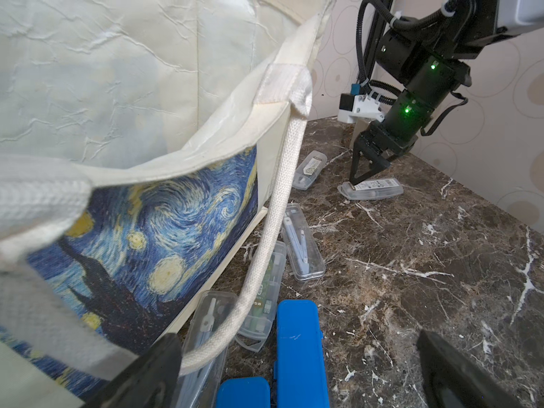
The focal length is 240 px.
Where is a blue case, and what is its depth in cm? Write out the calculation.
Location: (300, 374)
Edge pixels: (274, 364), (324, 360)
Size in pixels = √((324 − 274)² + (364 − 360)²) = 50 px
Actual size ≈ 5.3 cm
Distance from the camera = focal length × actual size / size in pixels = 240 × 5.3 / 50 = 25.4 cm
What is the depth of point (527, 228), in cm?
48.2
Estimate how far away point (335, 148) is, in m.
0.612
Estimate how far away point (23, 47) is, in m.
0.166
